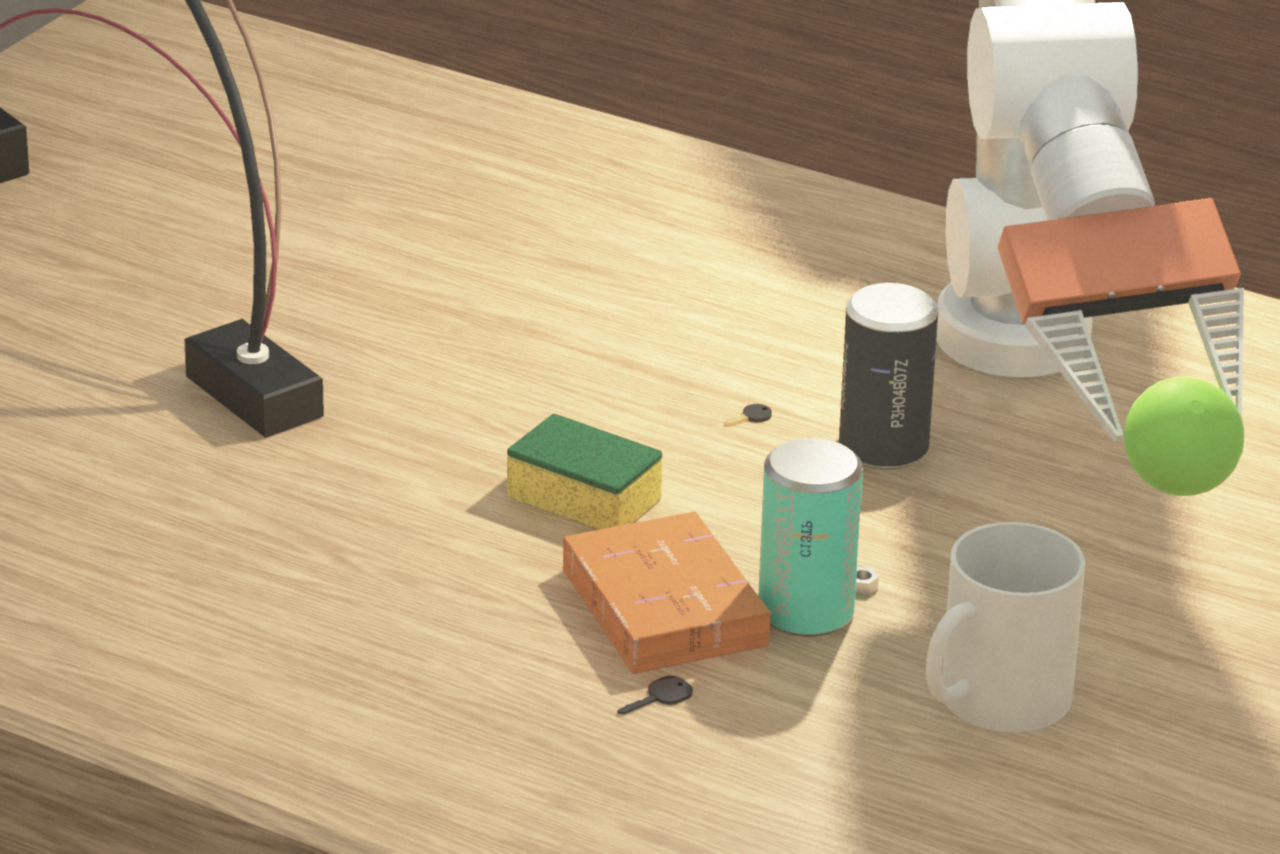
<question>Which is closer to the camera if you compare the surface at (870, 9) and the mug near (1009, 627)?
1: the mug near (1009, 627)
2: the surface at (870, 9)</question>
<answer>1: the mug near (1009, 627)</answer>
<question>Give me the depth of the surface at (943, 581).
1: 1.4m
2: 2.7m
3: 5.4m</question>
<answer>2: 2.7m</answer>
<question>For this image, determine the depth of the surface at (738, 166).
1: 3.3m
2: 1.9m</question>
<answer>1: 3.3m</answer>
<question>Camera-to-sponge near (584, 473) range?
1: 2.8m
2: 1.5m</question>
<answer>1: 2.8m</answer>
